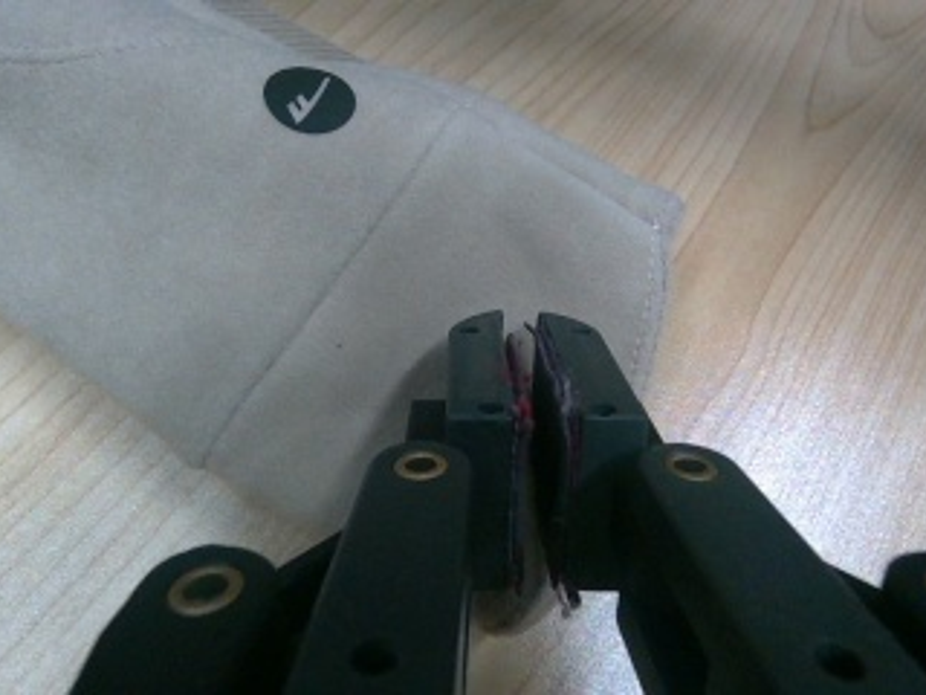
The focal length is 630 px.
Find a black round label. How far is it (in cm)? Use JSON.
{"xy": [308, 94], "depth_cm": 12.9}
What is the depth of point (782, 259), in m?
0.138
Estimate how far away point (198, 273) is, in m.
0.106
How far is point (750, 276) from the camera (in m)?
0.135
